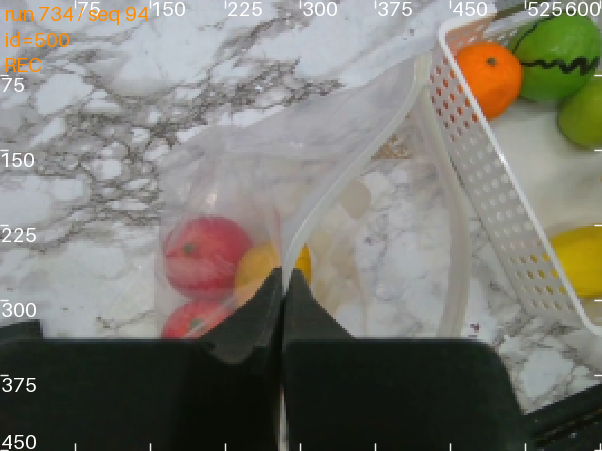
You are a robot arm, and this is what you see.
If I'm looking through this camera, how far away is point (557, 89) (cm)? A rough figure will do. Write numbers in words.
Thirty-five centimetres

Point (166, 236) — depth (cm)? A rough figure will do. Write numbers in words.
Thirty-five centimetres

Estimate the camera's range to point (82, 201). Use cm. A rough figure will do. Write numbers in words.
Thirty-six centimetres

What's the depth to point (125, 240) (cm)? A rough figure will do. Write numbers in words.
Thirty-five centimetres

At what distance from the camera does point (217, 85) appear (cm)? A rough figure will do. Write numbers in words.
Thirty-nine centimetres

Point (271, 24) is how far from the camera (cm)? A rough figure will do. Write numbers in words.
Forty centimetres

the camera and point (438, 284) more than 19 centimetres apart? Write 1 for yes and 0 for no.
1

